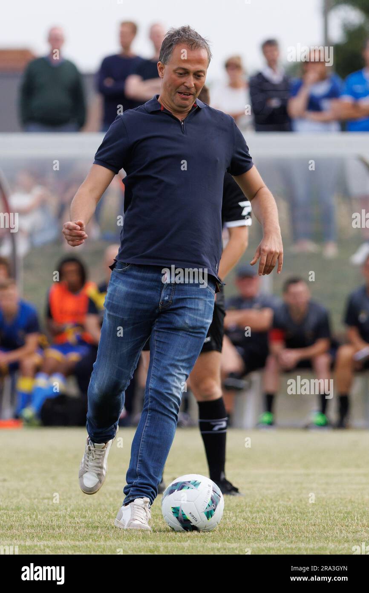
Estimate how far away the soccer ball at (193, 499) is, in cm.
432.0
